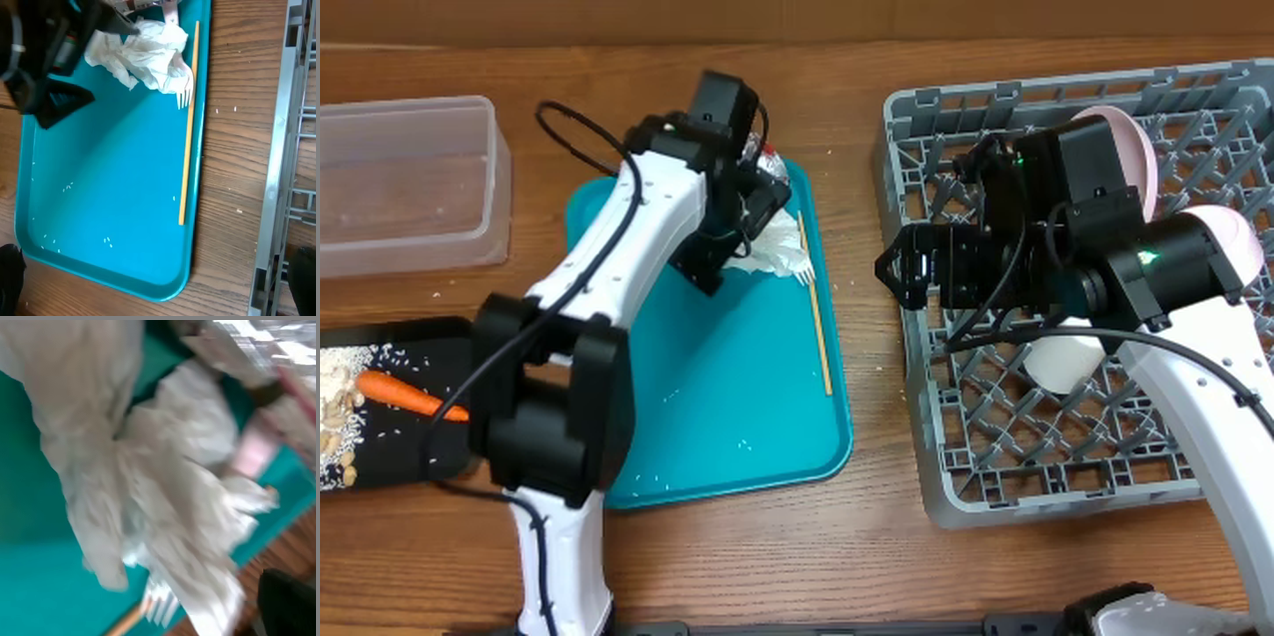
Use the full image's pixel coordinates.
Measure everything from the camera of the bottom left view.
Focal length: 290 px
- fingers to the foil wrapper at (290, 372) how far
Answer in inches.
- 3.5 inches
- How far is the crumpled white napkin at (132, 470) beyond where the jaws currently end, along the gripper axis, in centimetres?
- 2.5 centimetres
